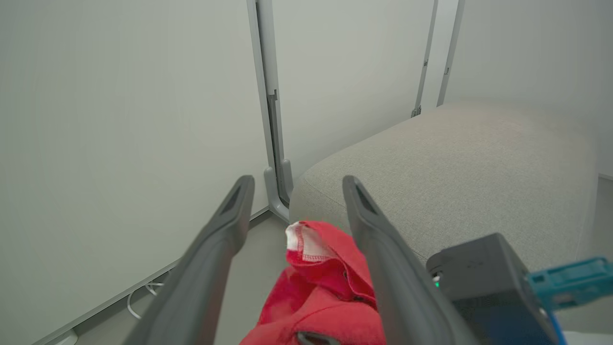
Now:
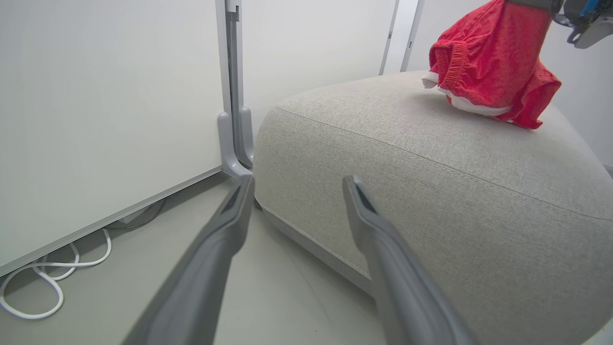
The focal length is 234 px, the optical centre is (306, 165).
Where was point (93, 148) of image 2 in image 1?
[182, 207]
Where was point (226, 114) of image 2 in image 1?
[270, 168]
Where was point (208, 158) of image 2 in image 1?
[259, 201]
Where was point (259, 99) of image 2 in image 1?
[297, 150]
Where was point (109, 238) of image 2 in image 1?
hidden
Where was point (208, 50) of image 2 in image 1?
[255, 126]
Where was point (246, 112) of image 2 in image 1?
[286, 163]
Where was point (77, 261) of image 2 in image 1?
hidden
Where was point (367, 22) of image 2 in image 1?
[397, 62]
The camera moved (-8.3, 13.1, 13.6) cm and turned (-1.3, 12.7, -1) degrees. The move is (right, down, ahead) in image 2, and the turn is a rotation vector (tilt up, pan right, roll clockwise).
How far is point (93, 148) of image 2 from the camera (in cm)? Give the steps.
In image 1: (182, 207)
Lens distortion: too large to triangulate
Estimated depth ~ 43.3 cm
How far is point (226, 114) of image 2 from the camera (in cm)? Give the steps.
In image 1: (270, 168)
Lens distortion: small
With the camera's turn undone = (270, 168) rotated by (1.3, -12.7, 1) degrees = (214, 162)
Shift in y = 162 - 114 = 48 px
Pixels from centre = 162 - 165 = -3 px
Depth = (focal length * move down - pixels from centre * move ahead) / shift = (234 * 13.1 - (-3) * 13.6) / 48 = (3065.4 - (-40.8)) / 48 = 3106.2 / 48 = 64.7 cm
